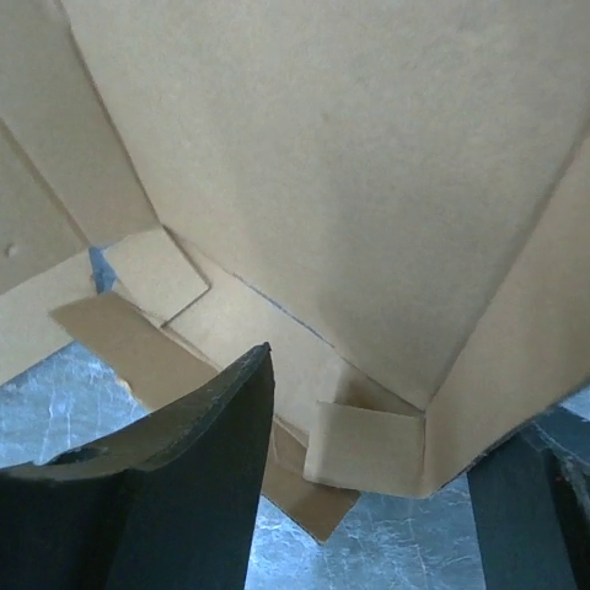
Looking at the image, is the cardboard strip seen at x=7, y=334 to the left or to the right of the gripper's fingertips?
left

In relation to the box seen at x=434, y=191, is the cardboard strip right or left in the image?
left

With respect to the camera, is the cardboard strip moved farther or closer when it's brought to the box seen at x=434, y=191?
closer

If the robot picked up the box seen at x=434, y=191 and carried it over to the cardboard strip, would it move up or down in the image?
down

